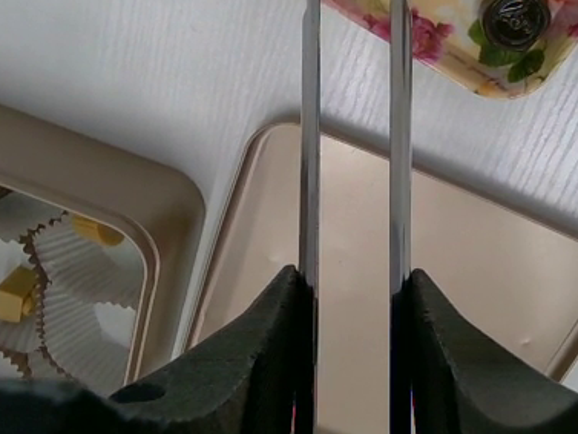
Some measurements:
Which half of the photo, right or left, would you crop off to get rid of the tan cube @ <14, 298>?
left
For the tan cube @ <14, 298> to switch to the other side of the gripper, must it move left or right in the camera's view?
right
